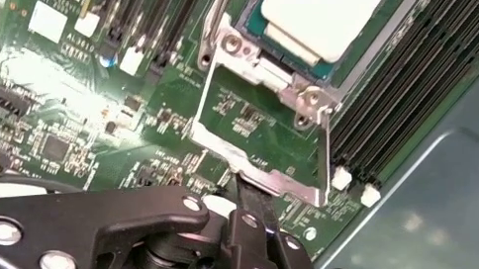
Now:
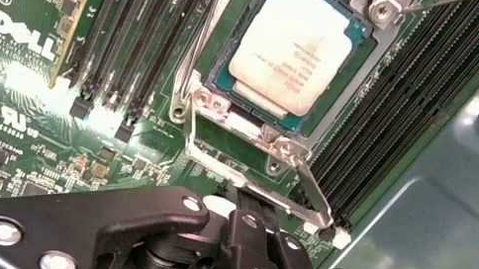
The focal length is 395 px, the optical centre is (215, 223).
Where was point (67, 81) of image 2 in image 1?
[96, 20]
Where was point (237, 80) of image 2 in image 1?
[269, 23]
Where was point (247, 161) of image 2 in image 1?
[275, 114]
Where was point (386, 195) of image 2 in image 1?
[415, 152]
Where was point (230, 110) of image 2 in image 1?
[260, 56]
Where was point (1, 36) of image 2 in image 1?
out of view
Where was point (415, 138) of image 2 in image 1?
[447, 90]
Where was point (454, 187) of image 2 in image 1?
out of view
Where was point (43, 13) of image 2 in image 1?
out of view
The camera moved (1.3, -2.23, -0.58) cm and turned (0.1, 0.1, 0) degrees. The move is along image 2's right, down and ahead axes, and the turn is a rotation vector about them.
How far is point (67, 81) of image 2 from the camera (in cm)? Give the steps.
In image 1: (96, 20)
Lens distortion: small
Without the rotation = (96, 20) rotated by (-0.1, -0.1, 0) degrees = (95, 21)
Disparity in y = 21 − 81 = -60 px
Pixels from centre = 21 − 223 = -202 px
Depth = (focal length × move down − pixels from centre × move ahead) ÷ disparity = (395 × (-2.23) − (-202) × (-0.58)) ÷ (-60) = (-880.85 − 117.16) ÷ (-60) = -998.01 ÷ (-60) = 16.6 cm
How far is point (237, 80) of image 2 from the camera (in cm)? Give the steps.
In image 1: (269, 23)
Lens distortion: small
Without the rotation = (269, 23) rotated by (-0.1, -0.1, 0) degrees = (268, 24)
Disparity in y = 24 − 80 = -56 px
Pixels from centre = 24 − 223 = -199 px
Depth = (focal length × move down − pixels from centre × move ahead) ÷ disparity = (395 × (-2.23) − (-199) × (-0.58)) ÷ (-56) = (-880.85 − 115.42) ÷ (-56) = -996.27 ÷ (-56) = 17.8 cm
